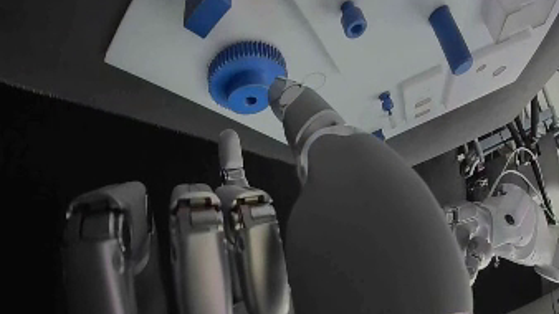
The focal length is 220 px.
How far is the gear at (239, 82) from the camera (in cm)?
13.4
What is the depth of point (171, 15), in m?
0.103
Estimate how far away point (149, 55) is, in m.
0.120
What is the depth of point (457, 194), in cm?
119.7
